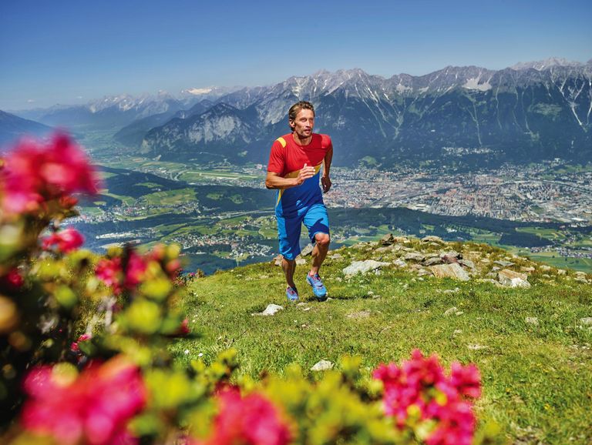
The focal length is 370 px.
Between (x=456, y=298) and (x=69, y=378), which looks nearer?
(x=69, y=378)

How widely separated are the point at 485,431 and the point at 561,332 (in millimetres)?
6097

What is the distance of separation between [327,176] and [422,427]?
8.70 meters

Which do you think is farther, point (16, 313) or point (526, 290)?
point (526, 290)

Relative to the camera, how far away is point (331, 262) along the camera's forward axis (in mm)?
20016

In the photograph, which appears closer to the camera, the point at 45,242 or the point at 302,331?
the point at 45,242

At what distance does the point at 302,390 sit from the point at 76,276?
157 centimetres

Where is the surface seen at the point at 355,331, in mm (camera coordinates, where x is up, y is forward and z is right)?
(-2308, 7754, 1264)

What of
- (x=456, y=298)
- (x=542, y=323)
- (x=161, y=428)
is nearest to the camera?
(x=161, y=428)

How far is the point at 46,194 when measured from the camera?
68.7 inches

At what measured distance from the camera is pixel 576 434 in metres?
3.70

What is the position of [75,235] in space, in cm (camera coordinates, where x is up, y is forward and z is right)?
(-8, 227, -137)

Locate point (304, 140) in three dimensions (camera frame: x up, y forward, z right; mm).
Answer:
(2028, 9055, 219)

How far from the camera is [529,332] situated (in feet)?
22.6

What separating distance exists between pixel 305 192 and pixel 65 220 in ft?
23.6

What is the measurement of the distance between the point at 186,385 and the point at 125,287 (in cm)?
116

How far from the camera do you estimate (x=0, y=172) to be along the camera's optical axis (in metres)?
1.97

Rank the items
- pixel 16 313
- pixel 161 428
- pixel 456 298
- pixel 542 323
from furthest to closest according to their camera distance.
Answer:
1. pixel 456 298
2. pixel 542 323
3. pixel 16 313
4. pixel 161 428

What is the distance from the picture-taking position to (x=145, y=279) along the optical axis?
6.63 feet

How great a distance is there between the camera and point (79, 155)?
166 cm

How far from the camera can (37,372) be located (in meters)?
2.14

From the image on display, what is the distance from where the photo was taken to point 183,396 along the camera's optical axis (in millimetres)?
1268

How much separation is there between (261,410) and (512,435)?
375cm
